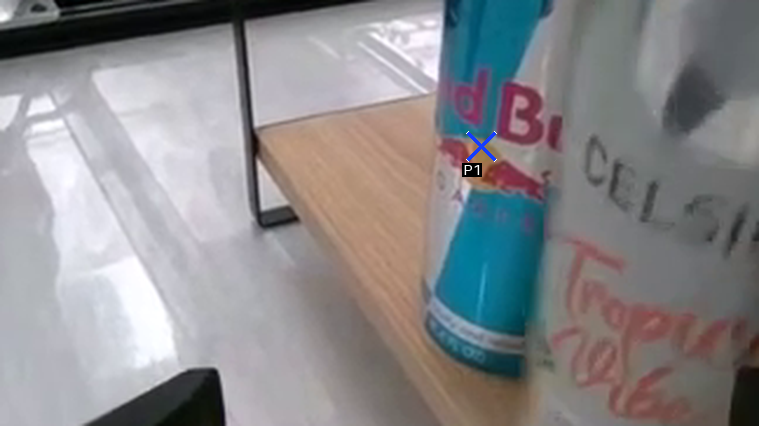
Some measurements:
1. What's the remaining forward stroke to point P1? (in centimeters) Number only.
6.9
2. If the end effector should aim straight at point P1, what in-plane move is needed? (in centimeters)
right: 0.5, up: 2.6
